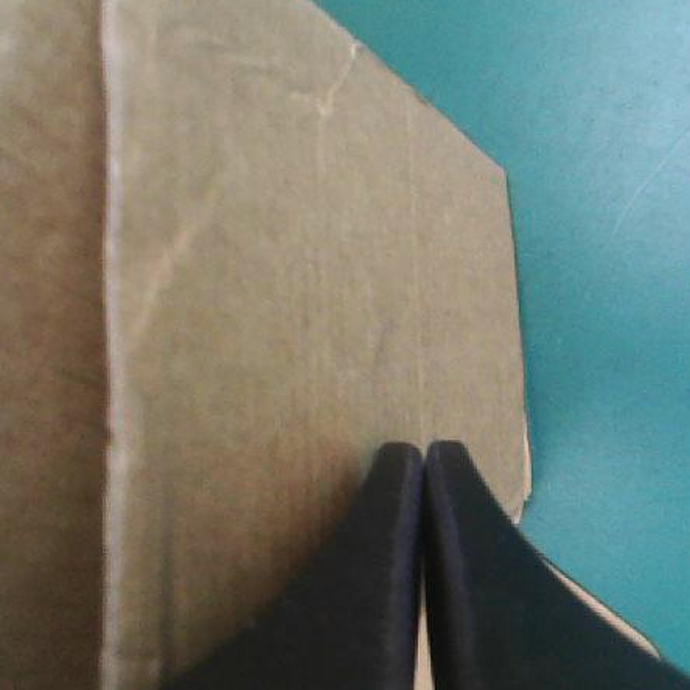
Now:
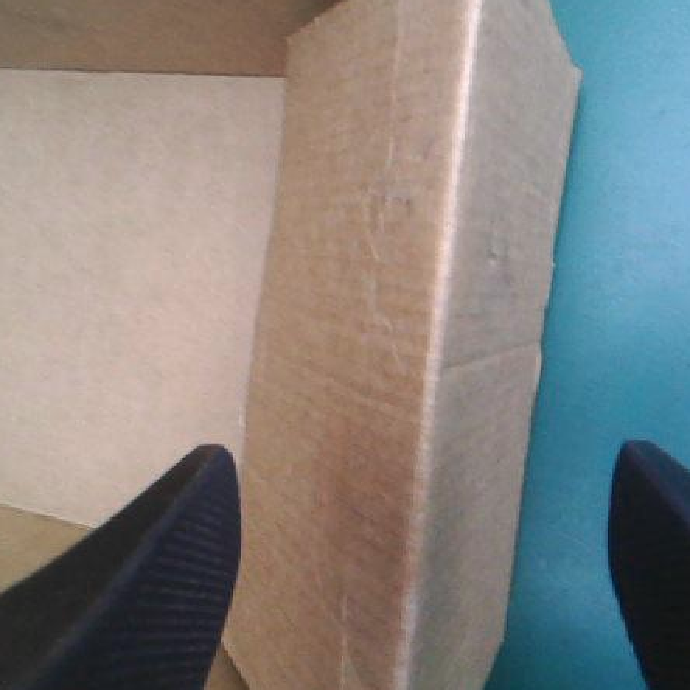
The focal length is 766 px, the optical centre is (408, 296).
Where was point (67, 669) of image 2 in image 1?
on the gripper
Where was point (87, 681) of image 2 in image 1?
on the gripper
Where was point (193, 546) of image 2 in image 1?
on the gripper
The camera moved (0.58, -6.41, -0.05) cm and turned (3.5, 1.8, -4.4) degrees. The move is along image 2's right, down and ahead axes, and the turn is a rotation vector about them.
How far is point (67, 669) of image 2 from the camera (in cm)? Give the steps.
In image 1: it moves with the camera, so can't triangulate
Depth ≈ 6.6 cm
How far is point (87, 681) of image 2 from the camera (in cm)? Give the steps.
In image 1: it moves with the camera, so can't triangulate
Depth ≈ 7.0 cm
